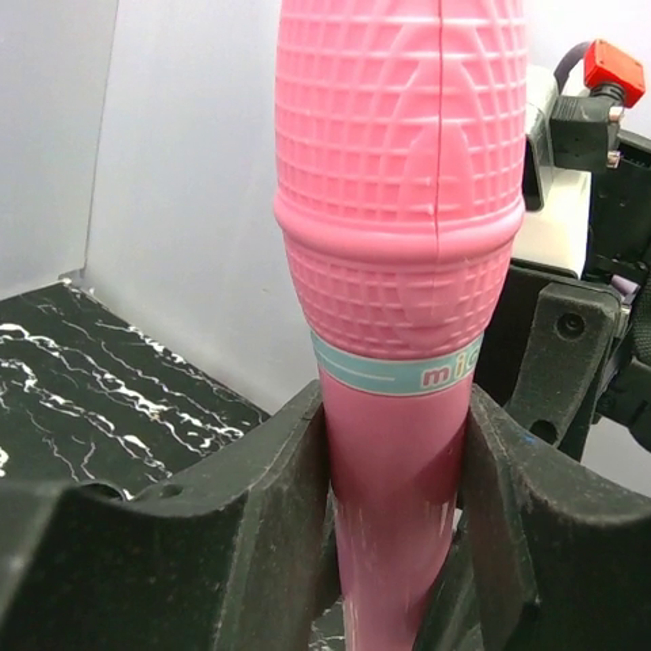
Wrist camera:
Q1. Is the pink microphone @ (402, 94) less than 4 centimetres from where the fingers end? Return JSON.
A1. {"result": false}

